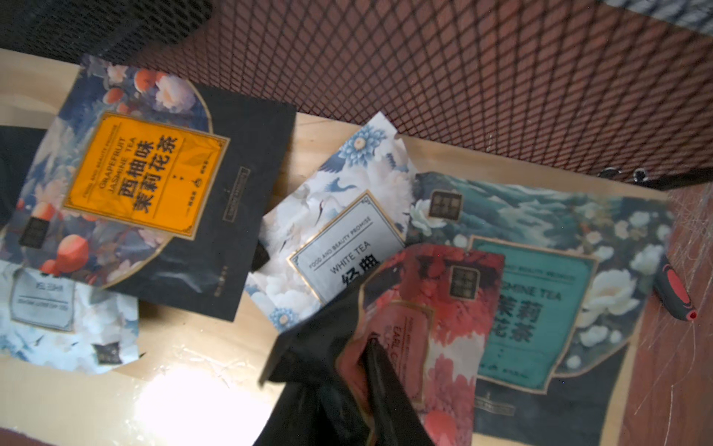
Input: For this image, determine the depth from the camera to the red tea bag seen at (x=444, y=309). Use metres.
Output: 0.082 meters
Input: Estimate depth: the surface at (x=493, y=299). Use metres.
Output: 0.082 meters
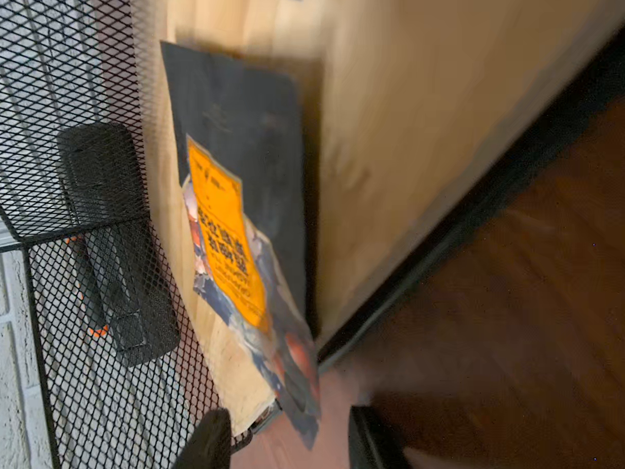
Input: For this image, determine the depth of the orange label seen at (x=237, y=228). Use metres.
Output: 0.099 meters
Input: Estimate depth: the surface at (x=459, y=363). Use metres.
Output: 0.064 meters
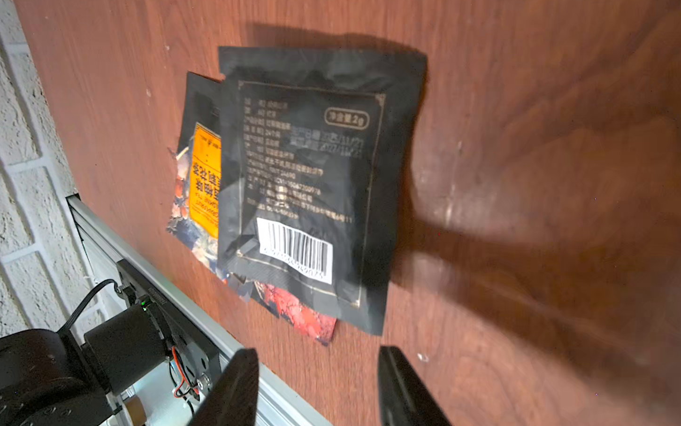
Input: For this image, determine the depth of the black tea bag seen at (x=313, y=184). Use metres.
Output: 0.110 meters
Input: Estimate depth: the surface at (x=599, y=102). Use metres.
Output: 0.069 meters
